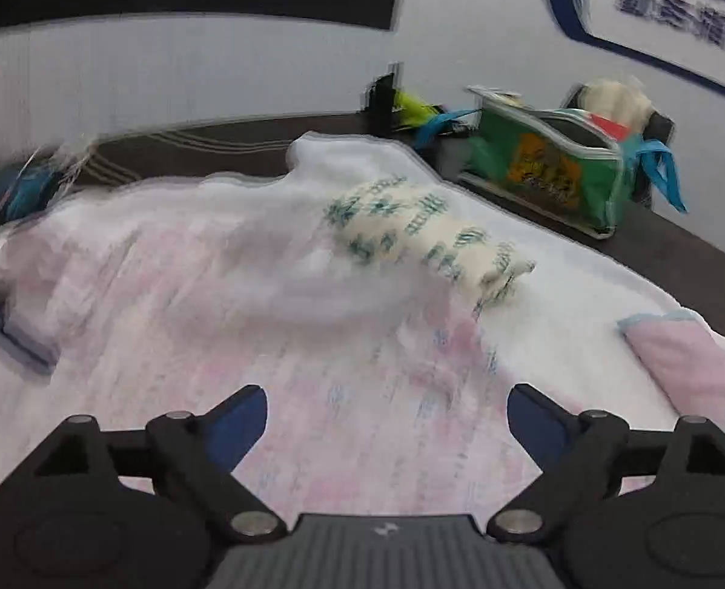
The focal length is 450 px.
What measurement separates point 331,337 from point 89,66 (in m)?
1.856

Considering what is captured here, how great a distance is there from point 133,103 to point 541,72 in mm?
2284

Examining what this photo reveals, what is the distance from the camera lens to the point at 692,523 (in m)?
0.047

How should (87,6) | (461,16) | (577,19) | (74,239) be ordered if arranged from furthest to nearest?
1. (461,16)
2. (577,19)
3. (87,6)
4. (74,239)

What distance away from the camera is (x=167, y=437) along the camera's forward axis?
81mm

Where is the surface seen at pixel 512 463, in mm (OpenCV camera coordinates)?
(92, 107, 257)

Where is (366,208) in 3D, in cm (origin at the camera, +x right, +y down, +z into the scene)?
(0.3, -8.2, 42.4)

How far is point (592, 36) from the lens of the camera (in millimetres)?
2052

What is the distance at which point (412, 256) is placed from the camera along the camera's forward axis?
38.9 cm

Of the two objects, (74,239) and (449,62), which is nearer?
(74,239)

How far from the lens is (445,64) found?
8.632 ft

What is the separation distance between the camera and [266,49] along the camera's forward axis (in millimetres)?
1998

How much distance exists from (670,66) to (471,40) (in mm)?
1354

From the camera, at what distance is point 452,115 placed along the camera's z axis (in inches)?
29.94

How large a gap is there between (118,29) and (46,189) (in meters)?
1.556

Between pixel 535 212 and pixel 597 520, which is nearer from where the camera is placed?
pixel 597 520

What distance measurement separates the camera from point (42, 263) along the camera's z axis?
33.6 cm

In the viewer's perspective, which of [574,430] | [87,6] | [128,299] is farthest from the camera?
[87,6]

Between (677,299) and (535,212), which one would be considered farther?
(535,212)

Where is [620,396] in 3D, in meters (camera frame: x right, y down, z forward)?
(0.210, 0.086, 0.318)

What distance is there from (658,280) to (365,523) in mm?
622

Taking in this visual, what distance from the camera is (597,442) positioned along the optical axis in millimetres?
74

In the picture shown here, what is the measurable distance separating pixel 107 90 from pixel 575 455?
2080mm
